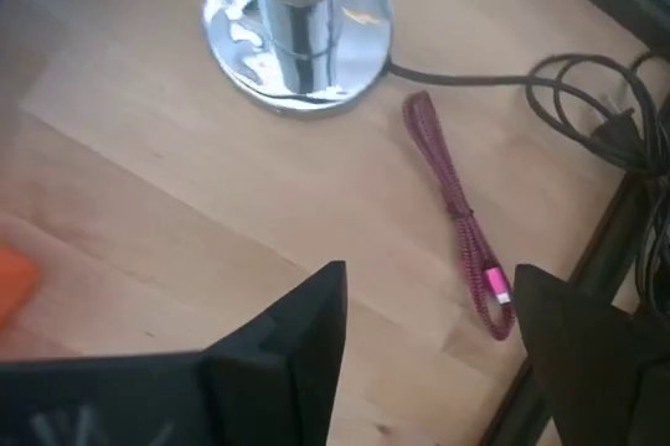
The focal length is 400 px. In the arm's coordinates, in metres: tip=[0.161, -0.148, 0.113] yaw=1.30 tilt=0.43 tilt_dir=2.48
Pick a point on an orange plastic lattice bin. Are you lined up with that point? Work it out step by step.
Orange plastic lattice bin: at (19, 273)
Spot straight below the gripper: (376, 261)
Error right in the picture ≈ -0.175 m
Error up in the picture ≈ -0.004 m
Picture right, in the arm's axes = (cos(yaw), sin(yaw)) = (cos(1.30), sin(1.30)) = (0.267, 0.964)
Picture up, in the arm's axes = (-sin(yaw), cos(yaw)) = (-0.964, 0.267)
Move = error right × picture right + error up × picture up = -0.175 × (0.267, 0.964) + (-0.004) × (-0.964, 0.267) = (-0.043, -0.170) m
New position = tip + move = (0.161, -0.148) + (-0.043, -0.170) = (0.118, -0.318) m
Distance to move = √((-0.043)² + (-0.170)²) = 0.175 m
Lined up (within 0.02 m)? 0.175 ≥ 0.02, so no
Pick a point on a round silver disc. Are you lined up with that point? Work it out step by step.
Round silver disc: at (300, 50)
Spot straight below the gripper: (376, 261)
Error right in the picture ≈ -0.043 m
Error up in the picture ≈ 0.109 m
Picture right, in the arm's axes = (cos(yaw), sin(yaw)) = (cos(1.30), sin(1.30)) = (0.267, 0.964)
Picture up, in the arm's axes = (-sin(yaw), cos(yaw)) = (-0.964, 0.267)
Move = error right × picture right + error up × picture up = -0.043 × (0.267, 0.964) + 0.109 × (-0.964, 0.267) = (-0.117, -0.012) m
New position = tip + move = (0.161, -0.148) + (-0.117, -0.012) = (0.044, -0.160) m
Distance to move = √((-0.117)² + (-0.012)²) = 0.118 m
Lined up (within 0.02 m)? 0.118 ≥ 0.02, so no
